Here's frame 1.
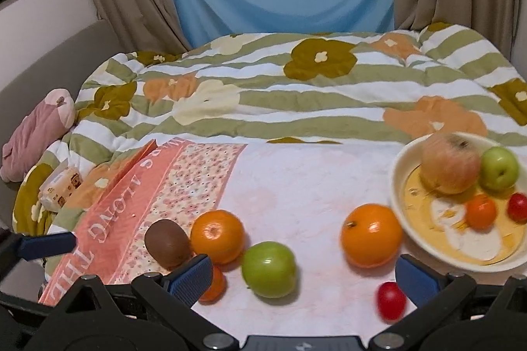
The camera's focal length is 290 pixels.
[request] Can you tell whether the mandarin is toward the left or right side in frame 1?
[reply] right
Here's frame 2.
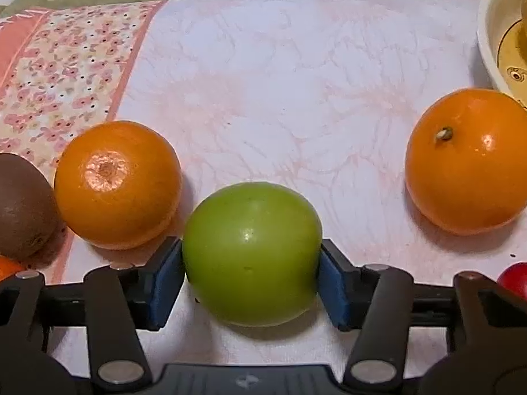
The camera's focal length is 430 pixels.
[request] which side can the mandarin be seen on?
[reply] left
